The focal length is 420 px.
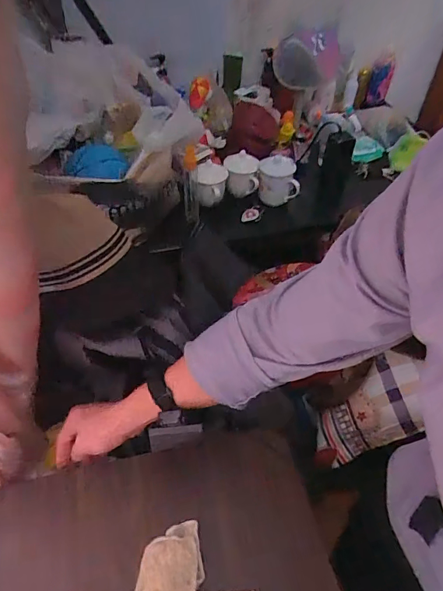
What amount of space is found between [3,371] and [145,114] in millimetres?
664

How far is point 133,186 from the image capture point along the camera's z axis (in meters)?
0.84

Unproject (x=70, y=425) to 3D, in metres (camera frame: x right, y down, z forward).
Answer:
(-0.213, 0.184, 0.594)

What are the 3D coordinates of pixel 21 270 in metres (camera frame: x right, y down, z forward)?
(-0.194, -0.025, 0.406)

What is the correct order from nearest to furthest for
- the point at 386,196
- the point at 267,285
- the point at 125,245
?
the point at 386,196 → the point at 125,245 → the point at 267,285

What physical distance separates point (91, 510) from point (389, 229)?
1.900 ft

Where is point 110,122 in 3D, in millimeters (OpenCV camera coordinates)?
(-250, -389, 945)

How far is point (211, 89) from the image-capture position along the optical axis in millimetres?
1218

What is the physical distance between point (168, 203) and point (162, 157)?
4.27 inches

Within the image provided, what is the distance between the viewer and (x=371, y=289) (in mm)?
333

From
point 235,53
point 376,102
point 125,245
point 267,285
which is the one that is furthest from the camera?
point 376,102

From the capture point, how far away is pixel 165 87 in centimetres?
127.4

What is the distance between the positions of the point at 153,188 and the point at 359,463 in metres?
0.70

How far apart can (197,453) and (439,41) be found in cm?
173.0

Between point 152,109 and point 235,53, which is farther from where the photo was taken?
point 235,53

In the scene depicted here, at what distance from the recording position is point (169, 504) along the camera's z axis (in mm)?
688

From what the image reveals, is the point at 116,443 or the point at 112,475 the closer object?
the point at 116,443

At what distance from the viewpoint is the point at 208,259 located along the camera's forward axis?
104.7cm

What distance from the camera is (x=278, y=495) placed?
0.75 m

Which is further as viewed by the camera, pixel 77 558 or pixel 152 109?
pixel 152 109

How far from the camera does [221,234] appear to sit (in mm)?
1053

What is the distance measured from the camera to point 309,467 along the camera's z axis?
33.45 inches

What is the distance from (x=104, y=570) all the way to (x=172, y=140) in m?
0.81
